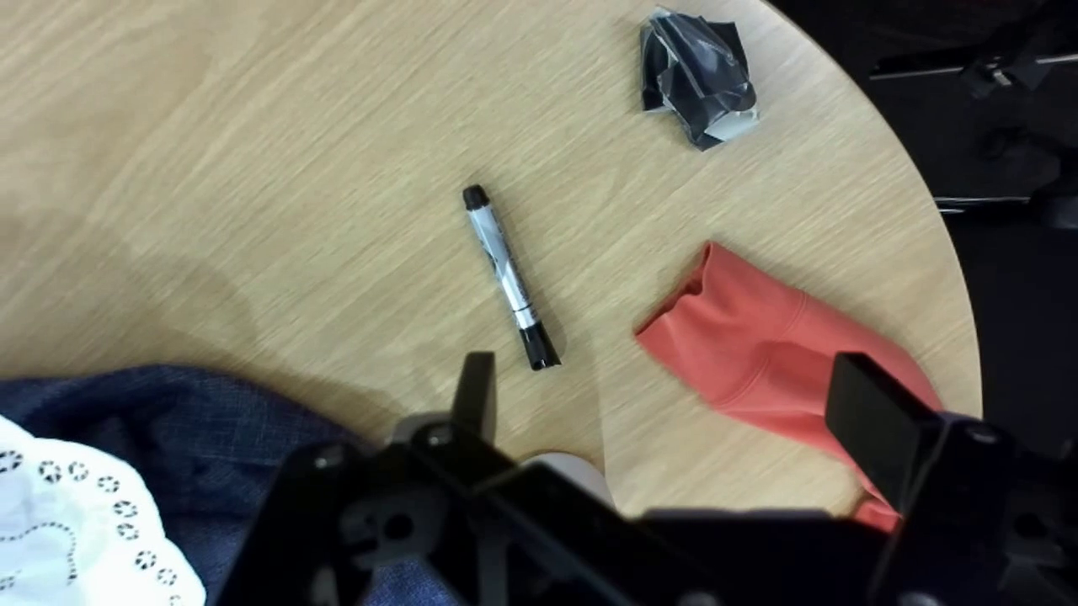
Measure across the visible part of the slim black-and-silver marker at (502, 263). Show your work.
Real span ~ 13.3 cm
Edges: (469, 186), (547, 368)
Span in the image = sqrt((547 - 469)**2 + (368 - 186)**2) = 198 px
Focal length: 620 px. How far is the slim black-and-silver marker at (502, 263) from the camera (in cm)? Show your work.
Depth = focal length * real span / span in the image = 620 * 13.3 / 198 = 41.6 cm
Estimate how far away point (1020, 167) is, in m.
1.170
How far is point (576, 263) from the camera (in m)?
0.414
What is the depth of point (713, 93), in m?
0.351
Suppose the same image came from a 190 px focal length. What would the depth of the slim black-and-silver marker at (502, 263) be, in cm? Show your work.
Depth = focal length * real span / span in the image = 190 * 13.3 / 198 = 12.8 cm
